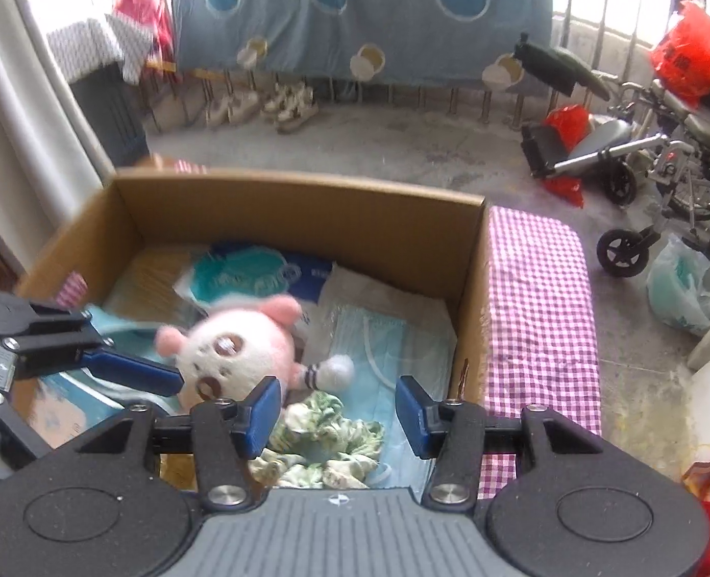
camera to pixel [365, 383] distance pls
Along the camera's viewing axis, pixel [365, 383] is 27.7 cm out.
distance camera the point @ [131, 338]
In camera coordinates, the point @ [131, 338] has a depth of 30.3 cm.
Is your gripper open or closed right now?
It's open
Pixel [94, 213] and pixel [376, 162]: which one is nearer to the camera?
Between pixel [94, 213] and pixel [376, 162], the one that comes first in depth is pixel [94, 213].
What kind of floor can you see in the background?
Bare grey concrete
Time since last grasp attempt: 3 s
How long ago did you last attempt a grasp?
My last grasp attempt was 3 seconds ago.
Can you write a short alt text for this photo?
A black and blue gripper reaches over a cardboard box holding a pink and white plush toy, a scrunchie and a face mask.
